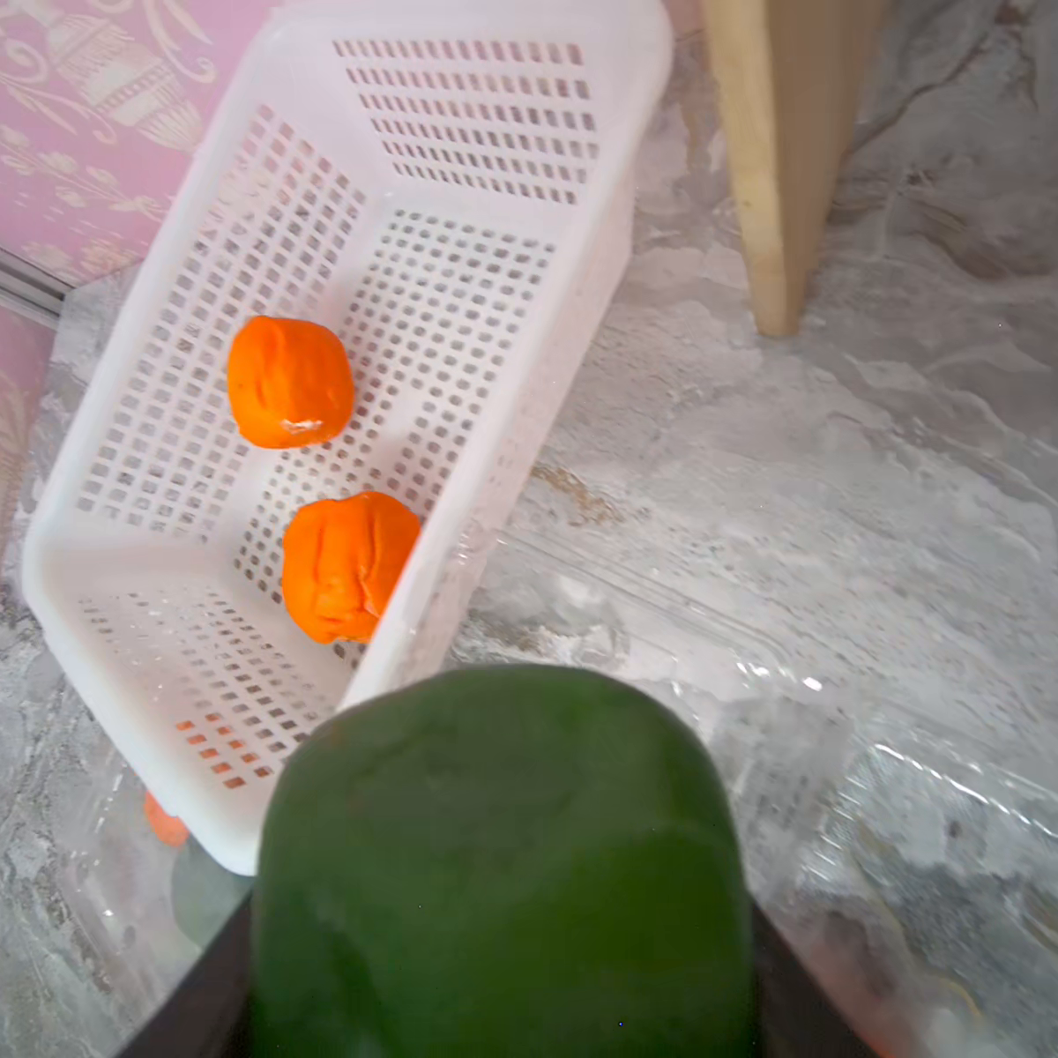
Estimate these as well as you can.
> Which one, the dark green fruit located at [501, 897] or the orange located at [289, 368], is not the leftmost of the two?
the dark green fruit
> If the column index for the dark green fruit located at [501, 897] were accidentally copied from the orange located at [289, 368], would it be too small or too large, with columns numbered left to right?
too small
